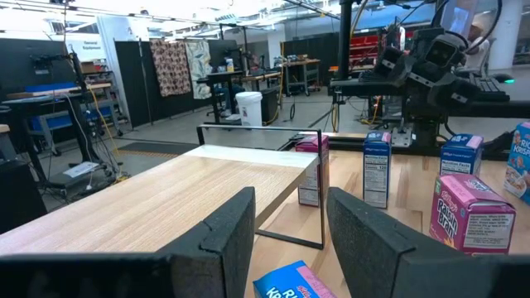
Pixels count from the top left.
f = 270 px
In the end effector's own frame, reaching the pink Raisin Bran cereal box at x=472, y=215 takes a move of 0.180 metres to the right, 0.084 metres down and 0.115 metres forward.
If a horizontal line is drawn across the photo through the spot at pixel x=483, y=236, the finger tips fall above it.
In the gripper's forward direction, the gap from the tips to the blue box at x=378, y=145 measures 0.326 metres.
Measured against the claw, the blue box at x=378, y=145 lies right.
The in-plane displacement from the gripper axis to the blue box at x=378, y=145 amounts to 0.172 metres to the right and 0.087 metres down.
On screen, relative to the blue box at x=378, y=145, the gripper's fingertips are lower.
